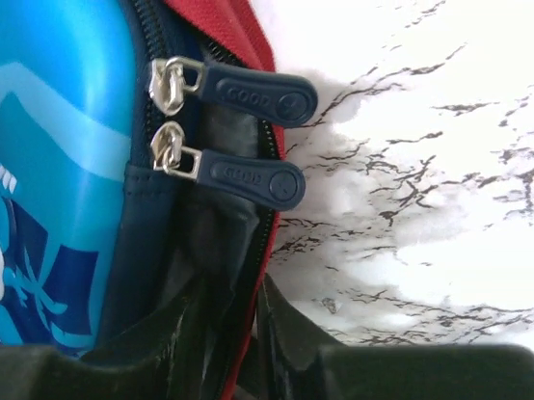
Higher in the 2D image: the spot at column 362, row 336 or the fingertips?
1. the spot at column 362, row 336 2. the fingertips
2.
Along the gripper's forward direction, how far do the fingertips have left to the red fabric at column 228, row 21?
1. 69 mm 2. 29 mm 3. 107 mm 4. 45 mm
2.
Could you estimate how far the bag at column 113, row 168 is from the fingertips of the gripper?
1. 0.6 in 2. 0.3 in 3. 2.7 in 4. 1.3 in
3.
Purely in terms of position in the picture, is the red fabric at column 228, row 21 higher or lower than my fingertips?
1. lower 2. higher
2.
